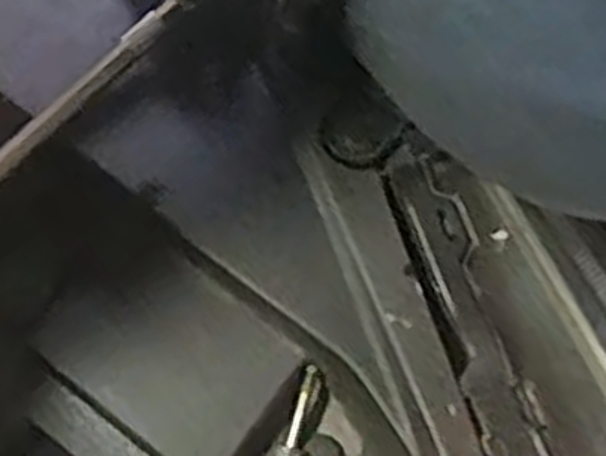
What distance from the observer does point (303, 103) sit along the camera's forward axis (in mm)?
452

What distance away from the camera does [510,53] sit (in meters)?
0.32

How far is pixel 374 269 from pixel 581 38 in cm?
16.7

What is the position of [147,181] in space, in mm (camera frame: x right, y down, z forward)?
(-68, -20, 445)

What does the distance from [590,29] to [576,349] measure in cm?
18.2

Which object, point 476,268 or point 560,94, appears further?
point 476,268

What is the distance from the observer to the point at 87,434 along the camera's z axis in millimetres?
446

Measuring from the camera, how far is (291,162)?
44.8cm

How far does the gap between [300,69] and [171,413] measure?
6.21 inches

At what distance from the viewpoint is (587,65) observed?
30.5 centimetres

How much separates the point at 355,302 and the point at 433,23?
0.460ft

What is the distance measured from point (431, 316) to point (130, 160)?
0.14m

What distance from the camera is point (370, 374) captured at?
430mm

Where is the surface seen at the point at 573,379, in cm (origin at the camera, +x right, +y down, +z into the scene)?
(10.8, 6.0, 42.8)

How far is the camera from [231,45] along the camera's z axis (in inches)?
17.83

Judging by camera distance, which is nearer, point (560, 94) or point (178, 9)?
point (560, 94)

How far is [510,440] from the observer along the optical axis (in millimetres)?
398

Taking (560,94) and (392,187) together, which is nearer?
(560,94)

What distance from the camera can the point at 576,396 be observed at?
0.42 m

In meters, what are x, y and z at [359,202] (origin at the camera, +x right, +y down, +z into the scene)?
(0.024, -0.011, 0.447)

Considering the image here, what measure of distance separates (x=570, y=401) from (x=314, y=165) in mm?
141
